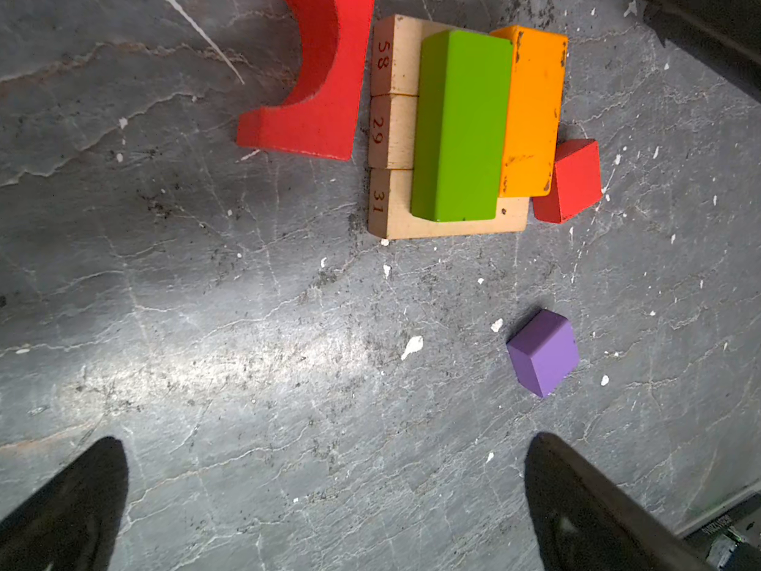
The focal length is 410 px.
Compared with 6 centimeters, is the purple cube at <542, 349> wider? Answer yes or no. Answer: No.
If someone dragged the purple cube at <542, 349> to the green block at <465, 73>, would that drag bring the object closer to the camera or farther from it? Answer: Closer.
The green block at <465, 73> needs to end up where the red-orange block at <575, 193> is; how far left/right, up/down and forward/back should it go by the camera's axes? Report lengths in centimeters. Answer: Right by 7.1 centimeters, then down by 3.4 centimeters, then forward by 5.5 centimeters.
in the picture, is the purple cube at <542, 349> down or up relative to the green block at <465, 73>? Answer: Down.
